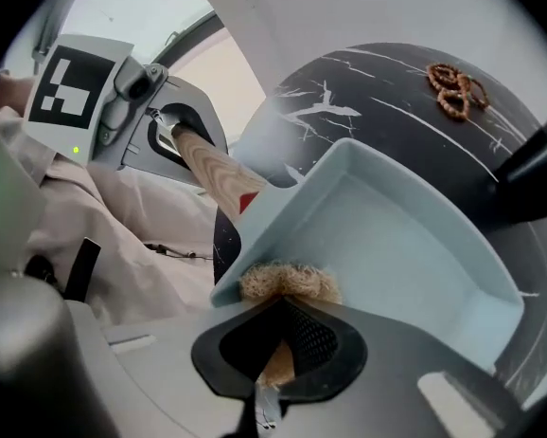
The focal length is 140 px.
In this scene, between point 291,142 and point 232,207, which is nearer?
point 232,207

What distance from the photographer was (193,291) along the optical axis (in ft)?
0.662

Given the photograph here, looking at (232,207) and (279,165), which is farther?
(279,165)

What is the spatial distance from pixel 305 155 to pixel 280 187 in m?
0.042

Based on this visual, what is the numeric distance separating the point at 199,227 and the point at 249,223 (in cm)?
25.0

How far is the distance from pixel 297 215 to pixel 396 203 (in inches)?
3.09

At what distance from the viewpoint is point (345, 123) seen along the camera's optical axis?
126 millimetres

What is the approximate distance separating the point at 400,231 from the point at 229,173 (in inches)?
5.39

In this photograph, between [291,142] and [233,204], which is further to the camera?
[291,142]

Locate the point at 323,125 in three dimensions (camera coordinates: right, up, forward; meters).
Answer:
(0.053, 0.103, 0.137)

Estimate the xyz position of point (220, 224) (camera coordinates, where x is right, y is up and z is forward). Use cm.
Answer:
(-5.9, -0.6, 15.7)

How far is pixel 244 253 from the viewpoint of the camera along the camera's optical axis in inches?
3.71

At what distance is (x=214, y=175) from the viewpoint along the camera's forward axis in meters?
0.109

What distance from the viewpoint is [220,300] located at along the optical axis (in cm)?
11.1

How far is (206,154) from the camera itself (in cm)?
11.6

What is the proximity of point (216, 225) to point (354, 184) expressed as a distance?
147 millimetres

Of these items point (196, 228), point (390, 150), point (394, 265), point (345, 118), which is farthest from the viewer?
point (196, 228)

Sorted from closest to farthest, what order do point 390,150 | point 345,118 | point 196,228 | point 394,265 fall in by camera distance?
point 394,265 < point 390,150 < point 345,118 < point 196,228

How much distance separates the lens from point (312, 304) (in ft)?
0.281

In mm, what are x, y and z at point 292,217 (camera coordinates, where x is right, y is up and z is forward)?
(14, 1, 103)

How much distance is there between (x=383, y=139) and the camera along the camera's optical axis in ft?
0.348

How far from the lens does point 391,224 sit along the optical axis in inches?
3.42

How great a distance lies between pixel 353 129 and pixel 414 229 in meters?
0.111
